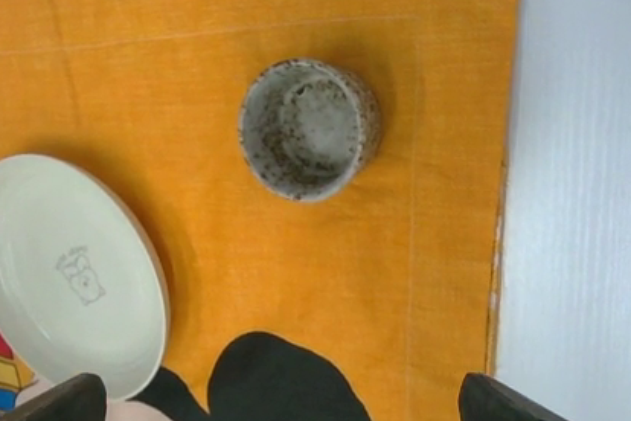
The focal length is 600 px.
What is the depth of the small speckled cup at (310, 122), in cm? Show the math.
Physical size: about 7.4 cm
Edge pixels: (256, 177), (356, 77)
Apparent size = sqrt((356 - 256)^2 + (177 - 77)^2) = 141 px
Depth = focal length * physical size / apparent size = 600 * 7.4 / 141 = 31.5 cm
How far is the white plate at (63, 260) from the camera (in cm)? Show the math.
Physical size: about 19.5 cm
Edge pixels: (3, 161), (135, 393)
Apparent size = sqrt((135 - 3)^2 + (393 - 161)^2) = 267 px
Depth = focal length * physical size / apparent size = 600 * 19.5 / 267 = 43.8 cm
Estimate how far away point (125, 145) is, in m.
0.403
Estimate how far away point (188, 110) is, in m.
0.372
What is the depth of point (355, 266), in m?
0.359
